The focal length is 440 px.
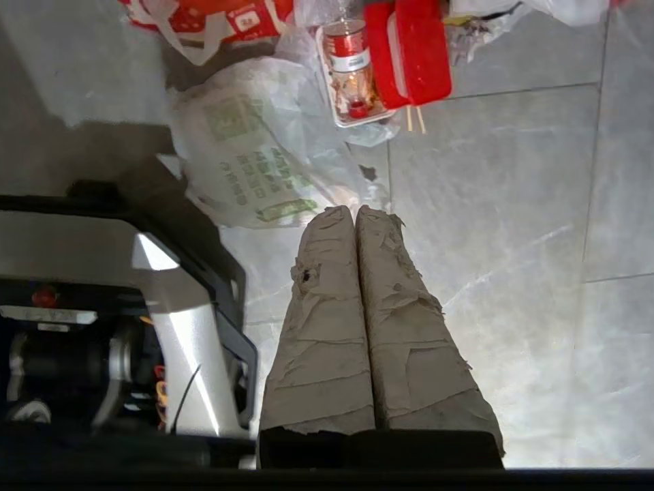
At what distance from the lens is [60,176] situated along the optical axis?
0.793 meters

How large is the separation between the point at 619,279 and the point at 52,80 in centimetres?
117.8

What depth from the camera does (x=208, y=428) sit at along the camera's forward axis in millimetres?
654

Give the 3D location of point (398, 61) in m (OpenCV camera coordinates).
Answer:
(0.116, -0.300, 0.724)

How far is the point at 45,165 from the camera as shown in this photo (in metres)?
0.784

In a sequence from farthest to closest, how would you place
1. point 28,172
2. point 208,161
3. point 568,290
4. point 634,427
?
point 634,427, point 568,290, point 28,172, point 208,161

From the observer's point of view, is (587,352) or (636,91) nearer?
(636,91)

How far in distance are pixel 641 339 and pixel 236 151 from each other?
0.988m

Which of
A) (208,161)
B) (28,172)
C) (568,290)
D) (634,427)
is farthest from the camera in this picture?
(634,427)

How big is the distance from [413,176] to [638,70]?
0.451 m

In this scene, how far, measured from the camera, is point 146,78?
2.471ft

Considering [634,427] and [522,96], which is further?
[634,427]

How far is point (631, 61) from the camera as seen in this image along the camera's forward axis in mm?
814

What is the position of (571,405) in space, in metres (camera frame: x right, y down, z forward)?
(0.584, 0.382, 1.057)

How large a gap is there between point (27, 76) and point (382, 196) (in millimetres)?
661

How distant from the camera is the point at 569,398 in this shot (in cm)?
104.8

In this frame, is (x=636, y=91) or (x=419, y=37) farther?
(x=636, y=91)

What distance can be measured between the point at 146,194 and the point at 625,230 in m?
0.967

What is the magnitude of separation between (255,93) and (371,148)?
0.816 ft

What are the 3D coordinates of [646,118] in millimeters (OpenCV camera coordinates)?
(608, -243, 851)

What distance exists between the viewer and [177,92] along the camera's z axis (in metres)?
0.766

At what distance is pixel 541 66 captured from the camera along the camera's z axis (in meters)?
0.804

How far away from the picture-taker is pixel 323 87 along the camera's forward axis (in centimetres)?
73.0
